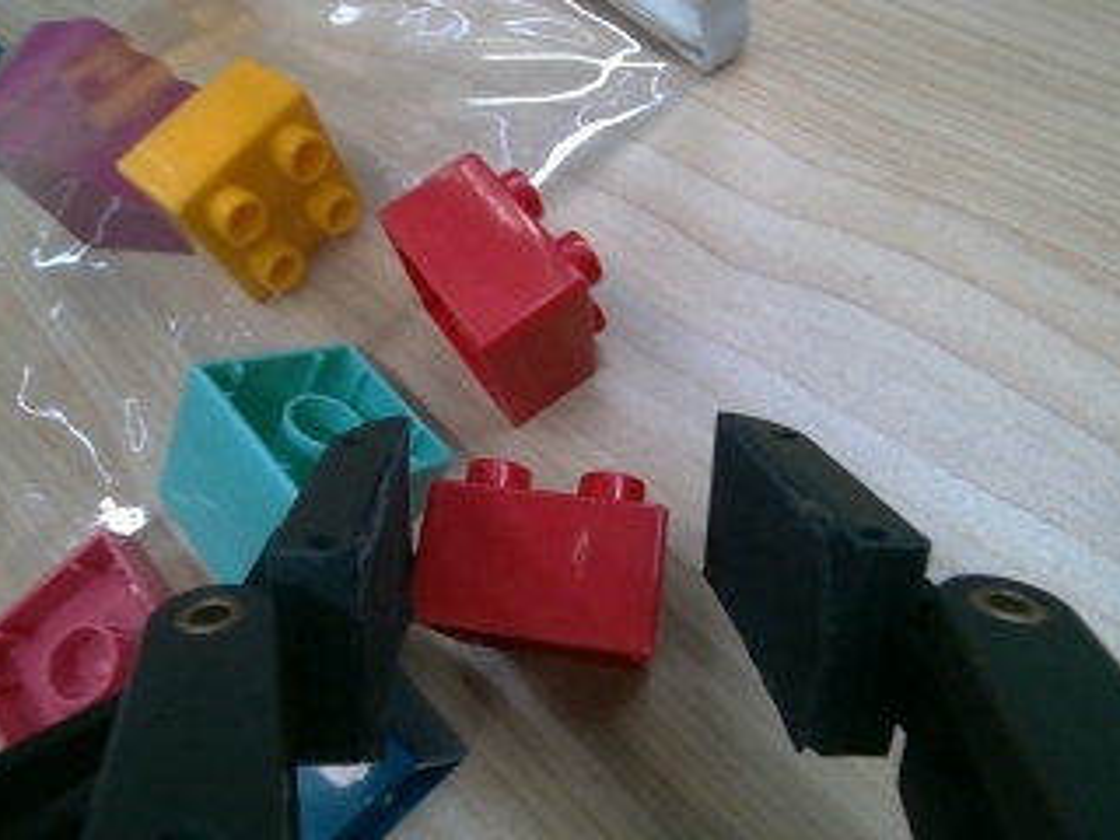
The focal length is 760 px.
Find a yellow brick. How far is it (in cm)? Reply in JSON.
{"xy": [236, 166], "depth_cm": 12.8}
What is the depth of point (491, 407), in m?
0.138
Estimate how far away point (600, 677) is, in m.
0.118
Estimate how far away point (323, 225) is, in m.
0.145
